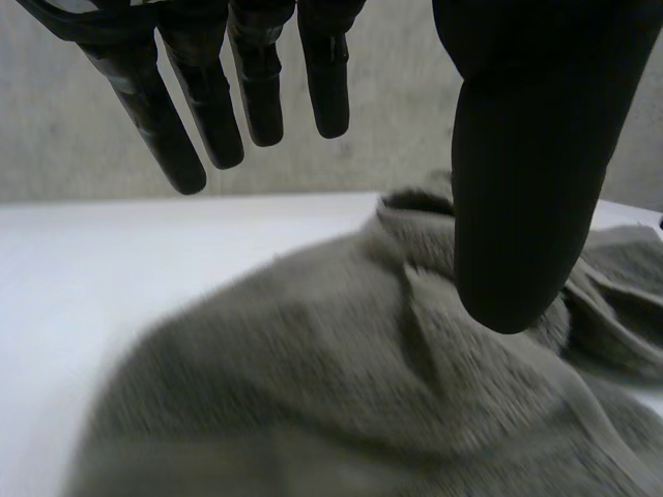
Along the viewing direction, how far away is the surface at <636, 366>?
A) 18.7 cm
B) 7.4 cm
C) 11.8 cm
A
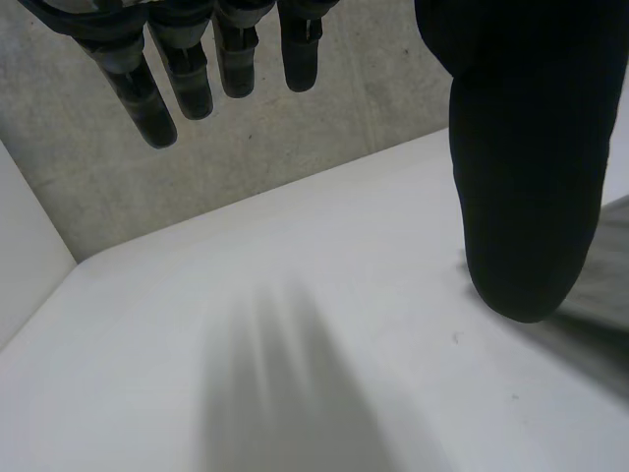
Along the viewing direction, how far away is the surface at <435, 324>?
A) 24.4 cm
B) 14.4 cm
A
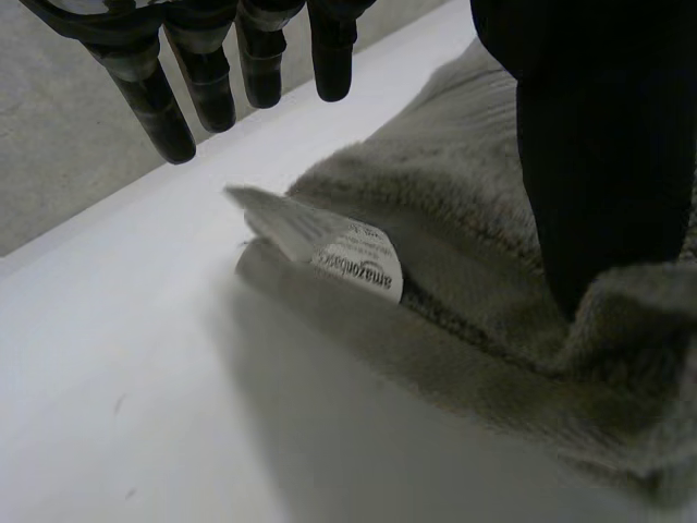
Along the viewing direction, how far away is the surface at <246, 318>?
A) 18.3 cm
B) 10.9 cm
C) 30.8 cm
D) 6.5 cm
A
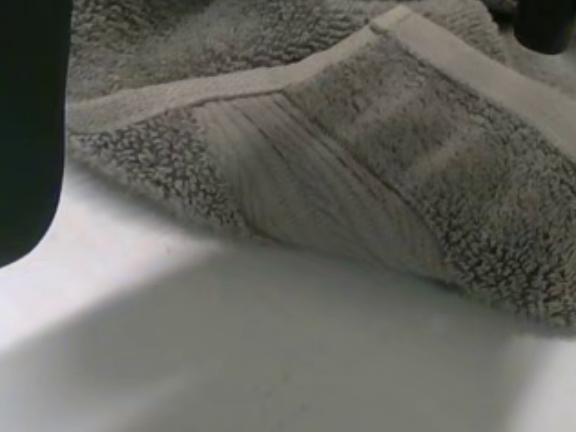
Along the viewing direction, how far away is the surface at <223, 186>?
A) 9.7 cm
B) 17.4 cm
B
